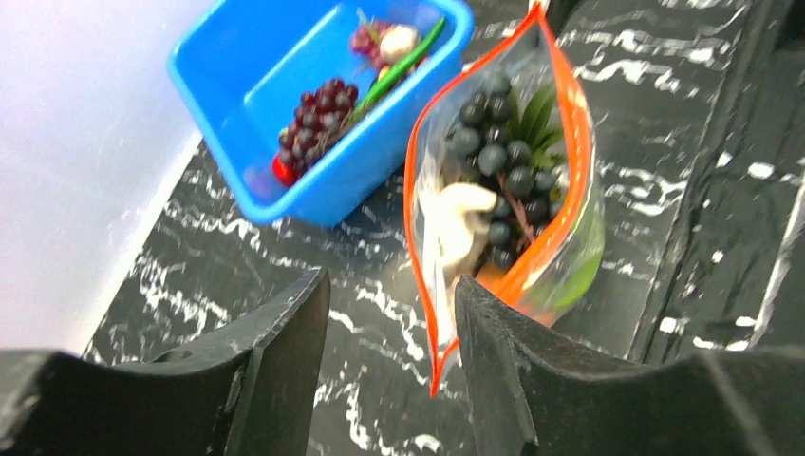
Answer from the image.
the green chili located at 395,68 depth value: 45.2 centimetres
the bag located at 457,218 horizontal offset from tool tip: 4.3 centimetres to the right
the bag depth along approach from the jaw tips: 10.4 centimetres
